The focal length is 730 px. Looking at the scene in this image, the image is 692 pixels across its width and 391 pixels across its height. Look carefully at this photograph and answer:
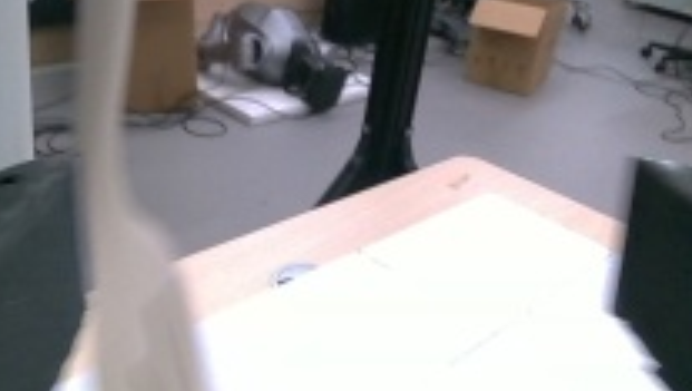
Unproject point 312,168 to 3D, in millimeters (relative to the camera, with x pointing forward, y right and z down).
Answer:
(2194, -106, -82)

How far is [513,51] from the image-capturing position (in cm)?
304.9

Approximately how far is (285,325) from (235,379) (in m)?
0.064

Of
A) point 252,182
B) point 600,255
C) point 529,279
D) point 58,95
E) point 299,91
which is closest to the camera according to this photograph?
point 529,279

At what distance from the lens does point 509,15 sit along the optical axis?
3.008 m

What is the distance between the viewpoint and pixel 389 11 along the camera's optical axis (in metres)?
1.478

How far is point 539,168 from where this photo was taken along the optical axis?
2.463 m

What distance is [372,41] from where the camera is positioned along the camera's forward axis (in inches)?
132.25

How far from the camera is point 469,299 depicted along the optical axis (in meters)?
0.564

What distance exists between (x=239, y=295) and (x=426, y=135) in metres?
2.111

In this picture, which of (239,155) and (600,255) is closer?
(600,255)

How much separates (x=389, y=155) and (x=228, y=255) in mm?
1023

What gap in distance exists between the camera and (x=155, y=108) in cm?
239.5

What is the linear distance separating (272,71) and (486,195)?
200.4cm

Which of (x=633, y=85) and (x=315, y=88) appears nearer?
(x=315, y=88)

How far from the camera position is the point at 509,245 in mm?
647

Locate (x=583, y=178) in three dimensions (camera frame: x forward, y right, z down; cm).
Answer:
(243.7, 76.4, -5.8)

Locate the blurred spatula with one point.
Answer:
[138, 329]
